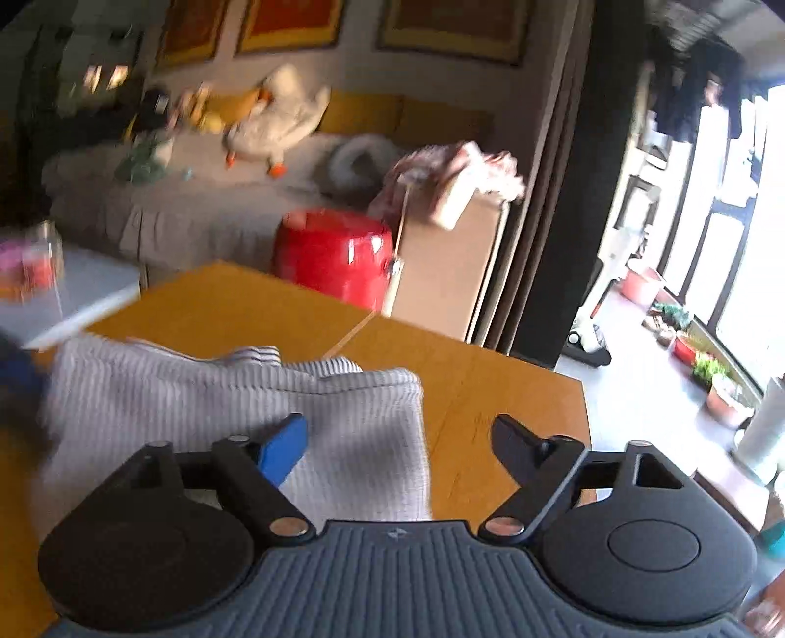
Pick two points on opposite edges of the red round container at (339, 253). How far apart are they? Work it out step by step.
Physical span ≈ 23.1 cm
Edges: (276, 235), (387, 268)
Span in pixels = √((387 - 276)² + (268 - 235)²) = 116 px
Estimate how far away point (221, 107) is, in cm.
166.0
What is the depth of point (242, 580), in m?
0.044
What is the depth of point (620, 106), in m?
0.920
